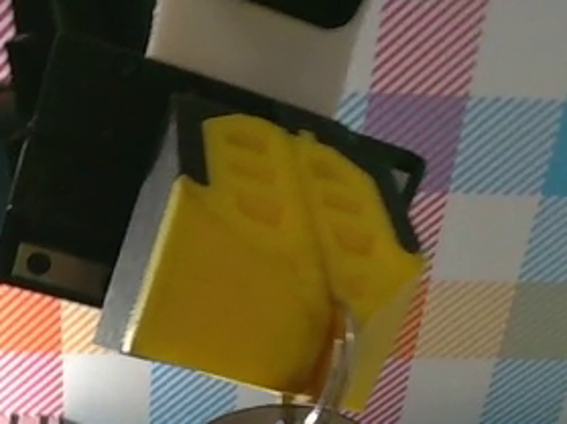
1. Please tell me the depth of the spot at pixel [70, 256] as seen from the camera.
roughly 195 millimetres
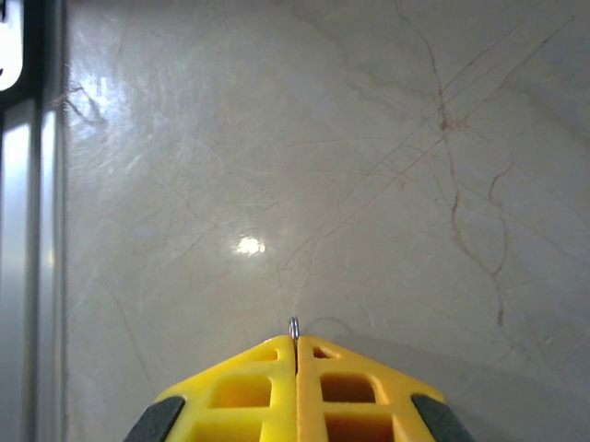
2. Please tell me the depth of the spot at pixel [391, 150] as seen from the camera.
roughly 100 millimetres
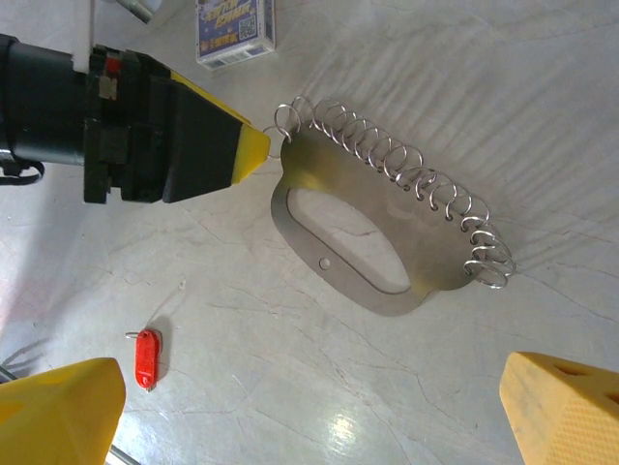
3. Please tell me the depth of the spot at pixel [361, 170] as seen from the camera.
roughly 242 millimetres
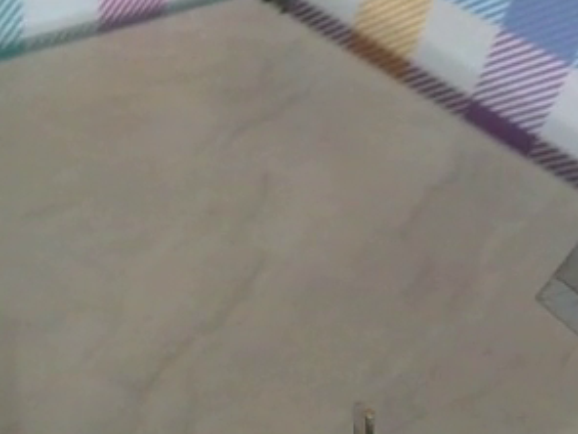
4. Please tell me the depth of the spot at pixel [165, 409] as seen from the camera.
roughly 452 millimetres
